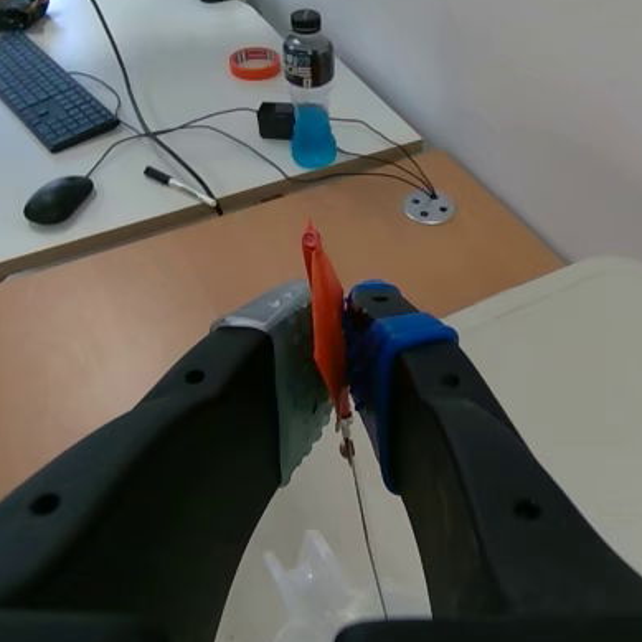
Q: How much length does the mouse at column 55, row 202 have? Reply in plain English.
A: The object referred to as the mouse at column 55, row 202 is roughly 0.091 m long.
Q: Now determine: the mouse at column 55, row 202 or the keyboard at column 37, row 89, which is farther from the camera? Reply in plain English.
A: Between the mouse at column 55, row 202 and the keyboard at column 37, row 89, the one lying at greater depth is the keyboard.
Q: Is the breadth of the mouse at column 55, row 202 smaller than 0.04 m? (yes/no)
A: no
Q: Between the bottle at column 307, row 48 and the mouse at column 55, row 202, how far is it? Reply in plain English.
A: The distance separating the mouse at column 55, row 202 and the bottle at column 307, row 48 is roughly 0.394 m.
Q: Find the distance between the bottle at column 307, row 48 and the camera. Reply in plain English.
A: As far as I can tell, the bottle at column 307, row 48 is 0.844 m from the camera.
